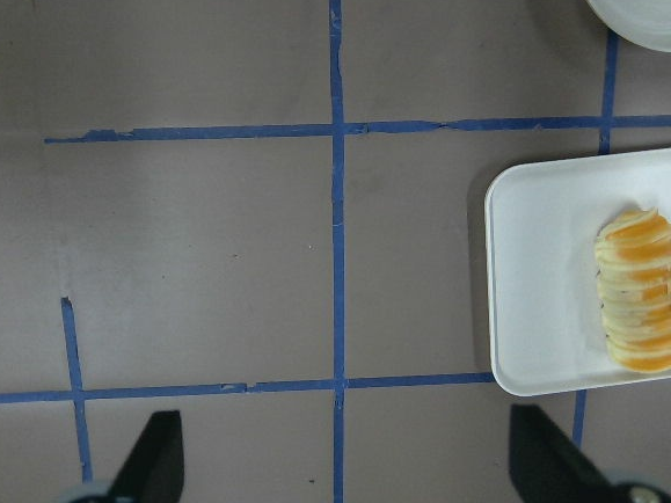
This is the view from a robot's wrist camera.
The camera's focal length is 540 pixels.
Q: In 3D, how far are the fingertips from the plate at column 548, row 208? A rough figure will do. Answer in a sentence.
A: The plate at column 548, row 208 is 0.39 m away.
